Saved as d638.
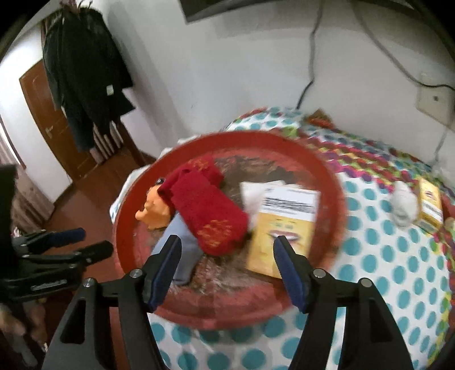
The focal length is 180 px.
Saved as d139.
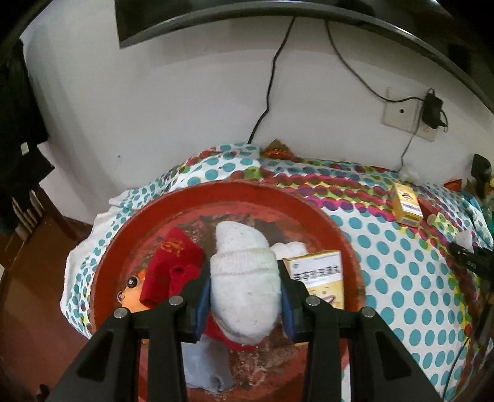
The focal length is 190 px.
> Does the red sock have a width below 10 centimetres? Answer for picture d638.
Yep
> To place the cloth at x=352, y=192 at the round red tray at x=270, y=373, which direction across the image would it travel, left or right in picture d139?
Left
